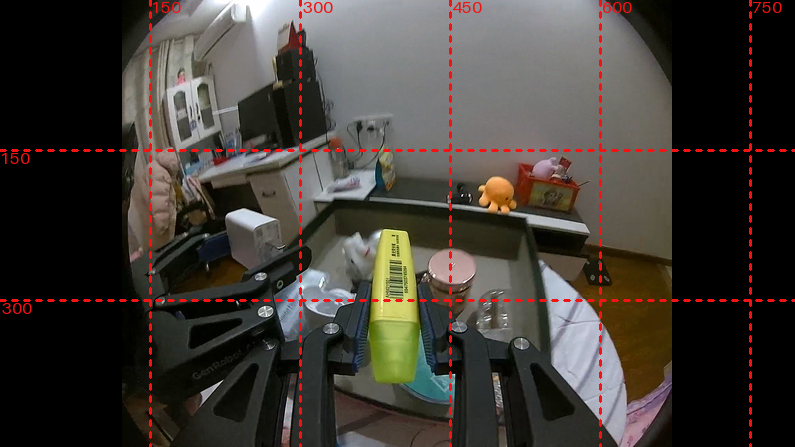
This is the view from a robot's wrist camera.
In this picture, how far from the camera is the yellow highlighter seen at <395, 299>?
About 10.2 centimetres

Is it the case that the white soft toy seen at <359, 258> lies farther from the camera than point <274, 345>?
Yes

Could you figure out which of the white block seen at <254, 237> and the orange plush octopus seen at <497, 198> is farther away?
The orange plush octopus

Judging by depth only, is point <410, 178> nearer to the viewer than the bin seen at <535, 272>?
No

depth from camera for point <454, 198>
About 95.1 centimetres

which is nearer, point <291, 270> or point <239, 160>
Point <291, 270>

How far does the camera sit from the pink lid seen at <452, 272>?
About 17.9 centimetres

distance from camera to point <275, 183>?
About 88.1 centimetres

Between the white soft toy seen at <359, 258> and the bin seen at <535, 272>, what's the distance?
About 18.3 centimetres

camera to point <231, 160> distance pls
About 133.0 centimetres

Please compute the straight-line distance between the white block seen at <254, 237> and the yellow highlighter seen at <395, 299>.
About 9.2 centimetres

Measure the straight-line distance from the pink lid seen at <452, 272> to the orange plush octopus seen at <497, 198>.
About 82.5 centimetres

